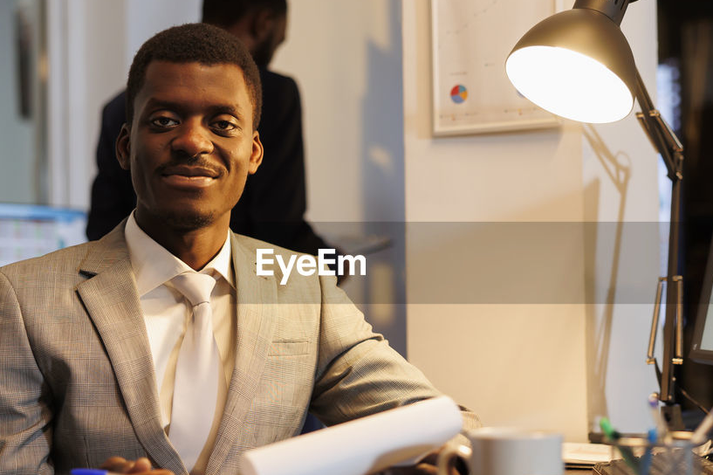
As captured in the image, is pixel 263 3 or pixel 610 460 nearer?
pixel 610 460

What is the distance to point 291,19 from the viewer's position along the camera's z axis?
4509 millimetres

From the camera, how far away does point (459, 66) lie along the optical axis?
7.02 feet

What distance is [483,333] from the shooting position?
212cm

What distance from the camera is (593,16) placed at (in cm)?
154

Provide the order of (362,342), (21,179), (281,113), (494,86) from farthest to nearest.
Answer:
(21,179), (281,113), (494,86), (362,342)

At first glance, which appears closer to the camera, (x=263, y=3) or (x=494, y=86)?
(x=494, y=86)

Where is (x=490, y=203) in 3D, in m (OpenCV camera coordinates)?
(0.26, -0.07, 2.11)

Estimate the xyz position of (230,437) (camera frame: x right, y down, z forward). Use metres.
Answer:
(-0.16, 0.25, 1.35)

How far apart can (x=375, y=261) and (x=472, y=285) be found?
2596 millimetres

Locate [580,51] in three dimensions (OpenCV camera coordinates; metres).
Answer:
(0.32, -0.26, 1.50)

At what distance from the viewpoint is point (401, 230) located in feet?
16.3

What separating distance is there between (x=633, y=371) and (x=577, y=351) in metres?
0.16

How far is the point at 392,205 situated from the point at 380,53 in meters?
0.71

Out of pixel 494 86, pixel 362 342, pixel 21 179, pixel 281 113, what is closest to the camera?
pixel 362 342

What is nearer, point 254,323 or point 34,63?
point 254,323

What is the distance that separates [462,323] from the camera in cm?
214

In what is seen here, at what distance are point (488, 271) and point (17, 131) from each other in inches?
94.9

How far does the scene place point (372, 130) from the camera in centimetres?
491

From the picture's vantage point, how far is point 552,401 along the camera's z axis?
2041 mm

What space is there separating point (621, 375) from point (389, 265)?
9.05ft

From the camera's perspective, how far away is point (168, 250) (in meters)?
1.49

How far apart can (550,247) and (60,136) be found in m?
2.47
